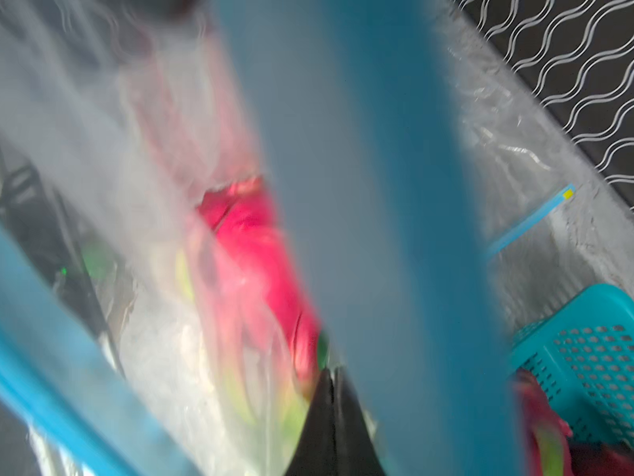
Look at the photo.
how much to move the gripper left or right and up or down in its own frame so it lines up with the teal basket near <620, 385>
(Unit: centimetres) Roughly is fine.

31 cm to the right; 18 cm down.

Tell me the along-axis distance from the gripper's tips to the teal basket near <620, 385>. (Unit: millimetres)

132 mm.

